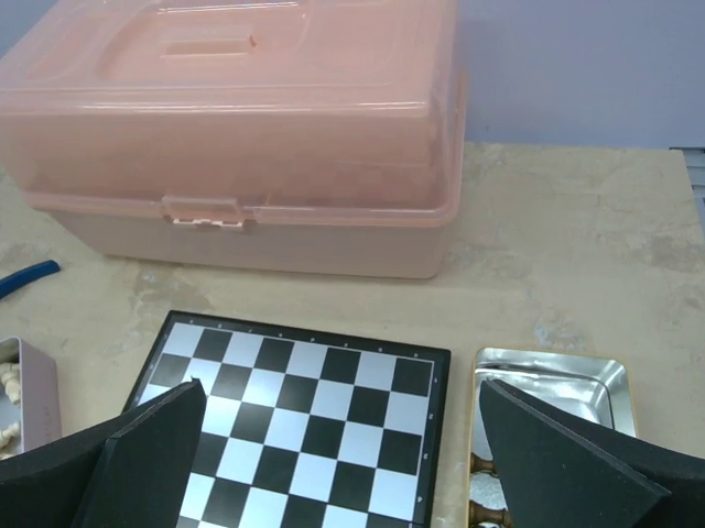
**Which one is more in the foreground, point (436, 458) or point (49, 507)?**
point (49, 507)

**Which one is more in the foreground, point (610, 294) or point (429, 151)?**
point (429, 151)

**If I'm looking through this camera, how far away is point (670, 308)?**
43.2 cm

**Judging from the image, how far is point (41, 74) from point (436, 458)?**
46.0 cm

